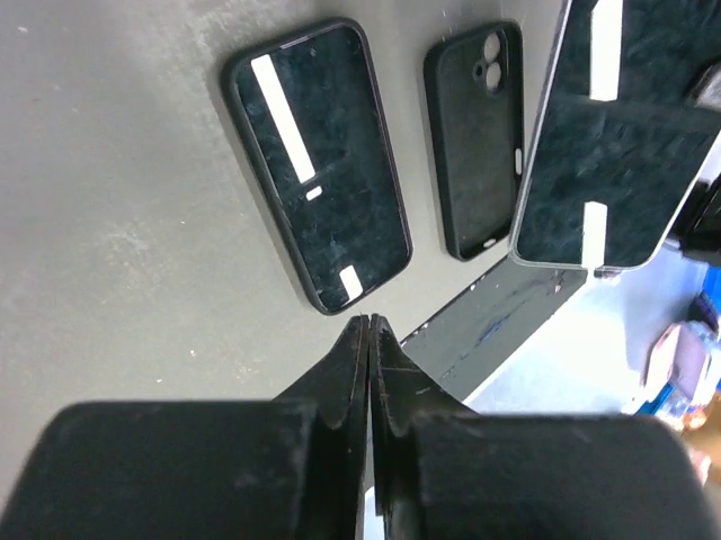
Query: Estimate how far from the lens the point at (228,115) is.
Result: About 19.8 cm
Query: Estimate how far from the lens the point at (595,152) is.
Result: About 18.3 cm
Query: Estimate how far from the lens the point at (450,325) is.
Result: About 36.2 cm
